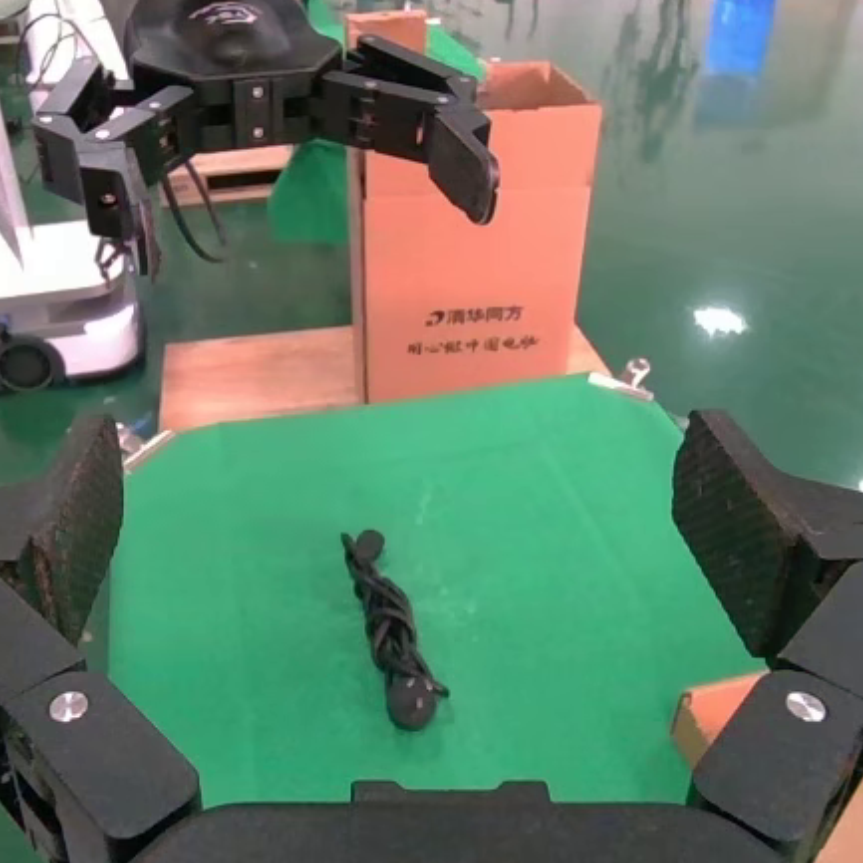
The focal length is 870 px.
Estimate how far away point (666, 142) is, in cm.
331.0
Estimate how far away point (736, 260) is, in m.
2.502
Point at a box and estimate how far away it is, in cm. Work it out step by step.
Position in the image: (463, 286)
Edge pixels: (354, 236), (587, 226)
Apparent size = √((587 − 354)² + (236 − 226)²) = 233 px
True size ≈ 41.3 cm
Depth = focal length × true size ÷ apparent size = 870 × 41.3 ÷ 233 = 154.2 cm
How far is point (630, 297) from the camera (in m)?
2.360
